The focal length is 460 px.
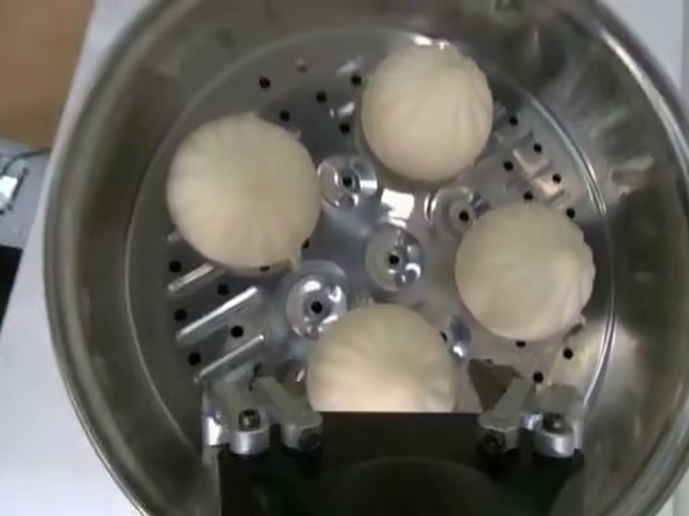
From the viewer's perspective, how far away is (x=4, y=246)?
2.770 feet

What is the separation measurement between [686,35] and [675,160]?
409 millimetres

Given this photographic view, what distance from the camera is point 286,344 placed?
23.8 cm

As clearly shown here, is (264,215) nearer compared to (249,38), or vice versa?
(264,215)

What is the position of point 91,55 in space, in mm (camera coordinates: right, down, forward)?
(-219, -176, 406)

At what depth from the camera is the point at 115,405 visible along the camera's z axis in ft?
0.57

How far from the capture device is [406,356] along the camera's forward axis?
235 mm

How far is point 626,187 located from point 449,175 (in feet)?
0.32

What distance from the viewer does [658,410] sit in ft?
0.64

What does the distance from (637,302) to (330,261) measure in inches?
6.68

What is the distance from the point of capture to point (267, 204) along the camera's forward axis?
21.6 cm

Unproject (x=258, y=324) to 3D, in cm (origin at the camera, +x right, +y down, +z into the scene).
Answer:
(-4.4, 3.4, 23.8)

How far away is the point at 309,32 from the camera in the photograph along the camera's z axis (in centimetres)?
26.5

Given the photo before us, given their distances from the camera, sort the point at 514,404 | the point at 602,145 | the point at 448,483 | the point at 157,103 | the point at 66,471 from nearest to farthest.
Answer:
1. the point at 448,483
2. the point at 514,404
3. the point at 157,103
4. the point at 602,145
5. the point at 66,471

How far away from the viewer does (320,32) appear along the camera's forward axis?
0.27 m

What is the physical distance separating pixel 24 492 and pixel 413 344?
0.32 metres

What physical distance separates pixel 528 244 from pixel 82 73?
1.290ft

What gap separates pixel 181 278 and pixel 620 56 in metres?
0.24

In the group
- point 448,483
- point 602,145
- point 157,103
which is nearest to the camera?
point 448,483

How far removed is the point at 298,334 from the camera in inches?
9.43

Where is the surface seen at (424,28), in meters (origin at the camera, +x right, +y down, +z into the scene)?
(0.048, -0.136, 0.270)

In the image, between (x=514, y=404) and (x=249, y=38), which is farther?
(x=249, y=38)
